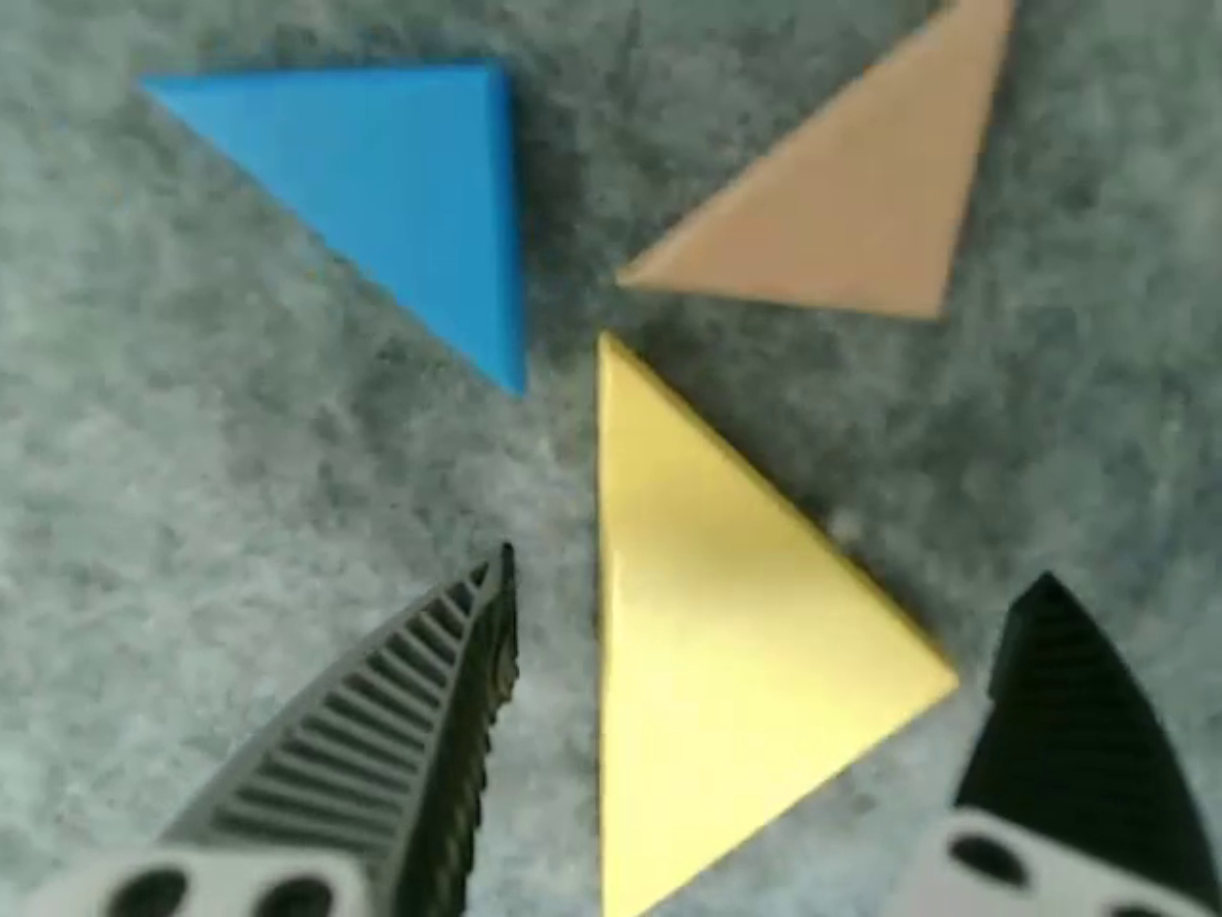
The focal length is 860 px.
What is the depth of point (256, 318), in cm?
12.1
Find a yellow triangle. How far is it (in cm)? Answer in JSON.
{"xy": [728, 650], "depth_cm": 13.5}
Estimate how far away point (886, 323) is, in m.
0.12
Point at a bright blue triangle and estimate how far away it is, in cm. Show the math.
Position in the image: (392, 180)
Edges: (326, 243), (477, 63)
Apparent size = sqrt((477 - 326)**2 + (243 - 63)**2) = 235 px
Physical size ~ 2.9 cm
Depth = focal length * physical size / apparent size = 860 * 2.9 / 235 = 10.6 cm
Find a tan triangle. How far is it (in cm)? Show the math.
Position in the image: (841, 213)
Edges: (802, 125), (944, 298)
Apparent size = sqrt((944 - 802)**2 + (298 - 125)**2) = 224 px
Physical size ~ 3.0 cm
Depth = focal length * physical size / apparent size = 860 * 3.0 / 224 = 11.5 cm
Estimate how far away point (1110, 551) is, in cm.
13.8
